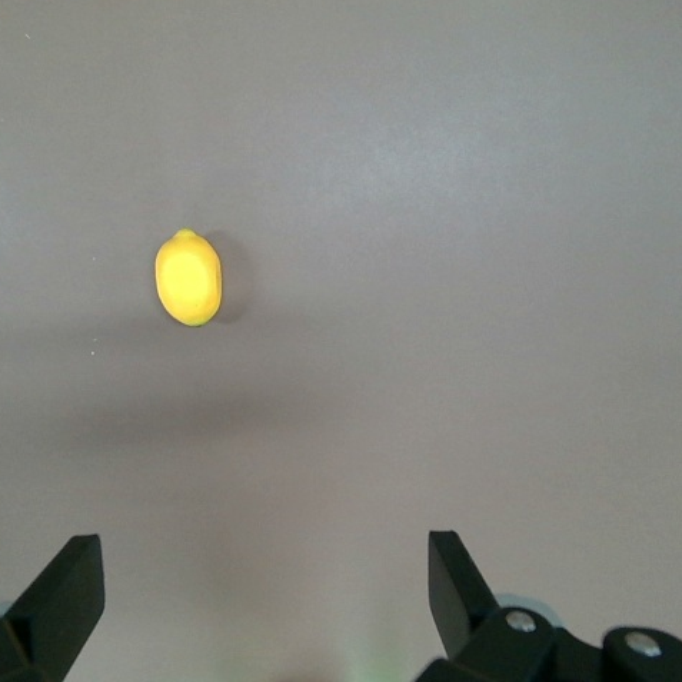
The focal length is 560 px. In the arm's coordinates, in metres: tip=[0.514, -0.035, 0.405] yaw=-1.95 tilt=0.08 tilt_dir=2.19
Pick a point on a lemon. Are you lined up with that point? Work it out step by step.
Lemon: pixel (189, 270)
Where the gripper would land: (305, 327)
Offset right in the image ≈ -0.103 m
Offset up in the image ≈ 0.060 m
Image right, in the arm's axes = (cos(yaw), sin(yaw)) = (cos(-1.95), sin(-1.95)) = (-0.370, -0.929)
Image up, in the arm's axes = (-sin(yaw), cos(yaw)) = (0.929, -0.370)
Move = offset right × image right + offset up × image up = -0.103 × (-0.370, -0.929) + 0.060 × (0.929, -0.370) = (0.094, 0.073) m
Goal = tip + move = (0.514, -0.035) + (0.094, 0.073) = (0.608, 0.038) m
Length of the move = √(0.094² + 0.073²) = 0.119 m
Lined up (within 0.02 m)? 0.119 ≥ 0.02, so no
